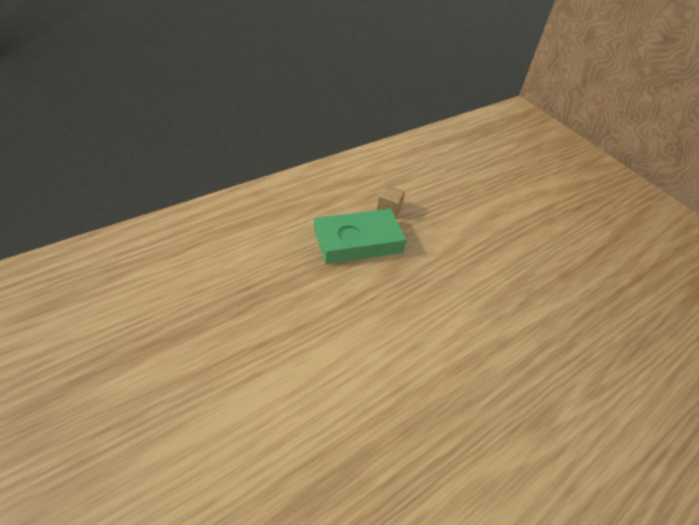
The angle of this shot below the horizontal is 47°.
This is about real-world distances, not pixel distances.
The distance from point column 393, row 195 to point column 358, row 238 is 9 cm.
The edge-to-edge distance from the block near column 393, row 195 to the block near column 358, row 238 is 1 cm.
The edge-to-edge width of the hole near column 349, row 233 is 3 cm.
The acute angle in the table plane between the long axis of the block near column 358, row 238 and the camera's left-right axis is 16°.
